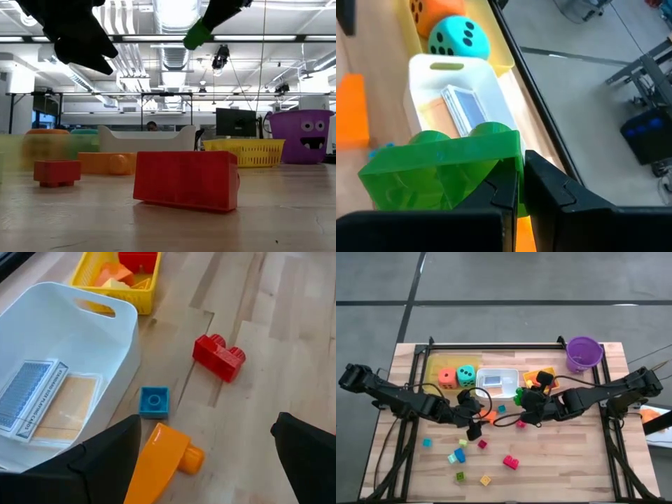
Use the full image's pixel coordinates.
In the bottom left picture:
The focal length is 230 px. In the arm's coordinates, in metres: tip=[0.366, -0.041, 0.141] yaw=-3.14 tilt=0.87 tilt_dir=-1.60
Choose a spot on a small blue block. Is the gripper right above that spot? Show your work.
Small blue block: at (154, 401)
Spot straight below the gripper: (193, 470)
Gap right in the picture ≈ -0.044 m
Gap up in the picture ≈ 0.075 m
Picture right, in the arm's axes = (cos(yaw), sin(yaw)) = (cos(-3.14), sin(-3.14)) = (-1.000, -0.002)
Picture up, in the arm's axes = (-sin(yaw), cos(yaw)) = (0.002, -1.000)
Move = gap right * picture right + gap up * picture up = -0.044 * (-1.000, -0.002) + 0.075 * (0.002, -1.000) = (0.044, -0.075) m
Target = tip + move = (0.366, -0.041) + (0.044, -0.075) = (0.410, -0.116) m
Length of the move = sqrt(0.044^2 + (-0.075)^2) = 0.087 m
Lined up (within 0.02 m)? 0.087 >= 0.02, so no
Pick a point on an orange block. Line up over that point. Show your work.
Orange block: at (163, 462)
Spot straight below the gripper: (193, 470)
Gap right in the picture ≈ -0.029 m
Gap up in the picture ≈ 0.005 m
Picture right, in the arm's axes = (cos(yaw), sin(yaw)) = (cos(-3.14), sin(-3.14)) = (-1.000, -0.002)
Picture up, in the arm's axes = (-sin(yaw), cos(yaw)) = (0.002, -1.000)
Move = gap right * picture right + gap up * picture up = -0.029 * (-1.000, -0.002) + 0.005 * (0.002, -1.000) = (0.029, -0.005) m
Target = tip + move = (0.366, -0.041) + (0.029, -0.005) = (0.395, -0.046) m
Length of the move = sqrt(0.029^2 + (-0.005)^2) = 0.029 m
Lined up before moving (within 0.02 m)? 0.029 >= 0.02, so no
